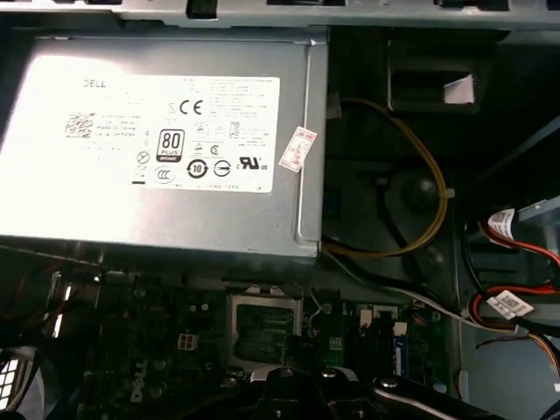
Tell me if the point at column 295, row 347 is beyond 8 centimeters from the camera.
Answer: yes
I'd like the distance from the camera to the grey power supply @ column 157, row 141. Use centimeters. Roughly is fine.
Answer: ~12 centimeters
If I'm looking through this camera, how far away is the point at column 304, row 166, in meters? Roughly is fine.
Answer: ~0.11 meters
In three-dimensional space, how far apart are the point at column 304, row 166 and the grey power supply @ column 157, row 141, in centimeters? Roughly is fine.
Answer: ~5 centimeters
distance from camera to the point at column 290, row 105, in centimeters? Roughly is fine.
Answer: ~12 centimeters
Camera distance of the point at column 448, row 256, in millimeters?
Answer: ~250 millimeters
